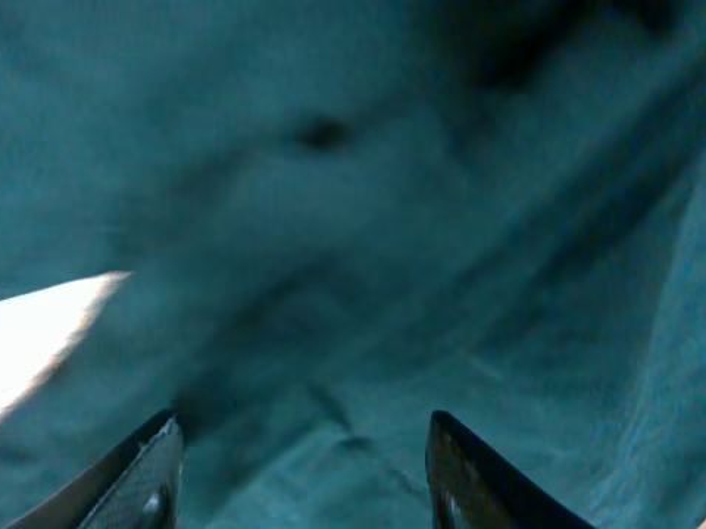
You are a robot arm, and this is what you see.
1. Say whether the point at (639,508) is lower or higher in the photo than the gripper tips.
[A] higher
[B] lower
B
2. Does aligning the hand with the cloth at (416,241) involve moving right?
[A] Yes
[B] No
A
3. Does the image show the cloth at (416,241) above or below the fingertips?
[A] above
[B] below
A
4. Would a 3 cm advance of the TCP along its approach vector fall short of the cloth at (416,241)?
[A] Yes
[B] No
A
